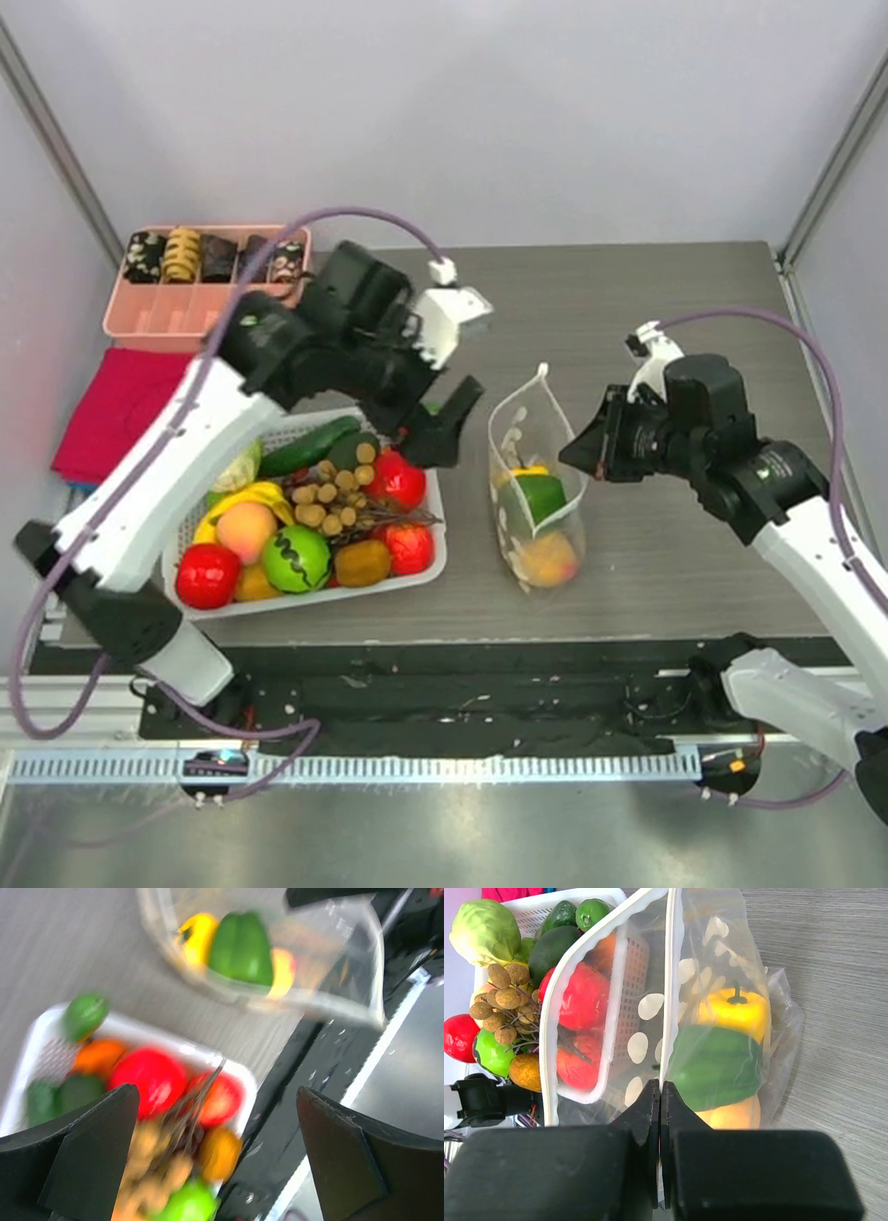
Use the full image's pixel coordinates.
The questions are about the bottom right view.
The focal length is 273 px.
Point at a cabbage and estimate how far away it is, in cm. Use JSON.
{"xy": [484, 931], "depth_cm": 37.4}
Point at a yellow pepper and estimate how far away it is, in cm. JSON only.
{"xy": [735, 1012], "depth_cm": 25.9}
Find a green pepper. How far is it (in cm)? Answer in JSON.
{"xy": [714, 1065], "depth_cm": 23.7}
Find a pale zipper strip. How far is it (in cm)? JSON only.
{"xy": [671, 971], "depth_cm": 13.1}
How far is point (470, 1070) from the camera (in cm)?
72.2
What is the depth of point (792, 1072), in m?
0.308
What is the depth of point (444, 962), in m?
0.625
